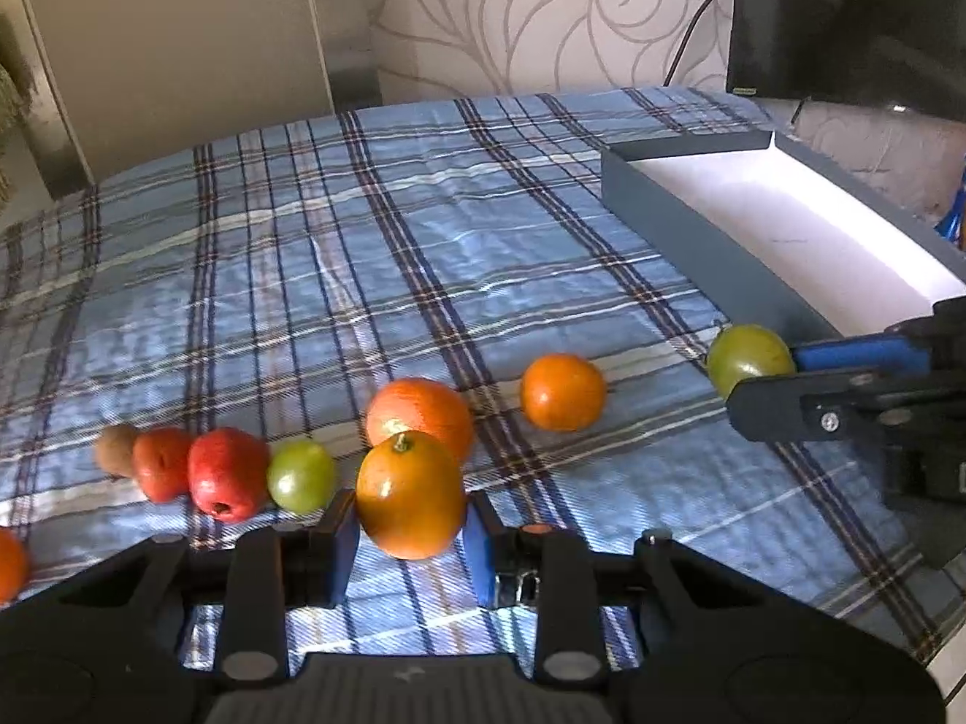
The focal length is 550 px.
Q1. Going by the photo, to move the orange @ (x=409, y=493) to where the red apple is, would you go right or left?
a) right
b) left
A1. b

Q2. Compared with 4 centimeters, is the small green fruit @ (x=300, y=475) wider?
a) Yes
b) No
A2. b

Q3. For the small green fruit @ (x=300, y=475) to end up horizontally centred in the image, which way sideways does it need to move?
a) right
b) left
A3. a

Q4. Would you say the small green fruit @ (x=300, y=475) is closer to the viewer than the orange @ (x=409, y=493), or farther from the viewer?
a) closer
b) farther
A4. b

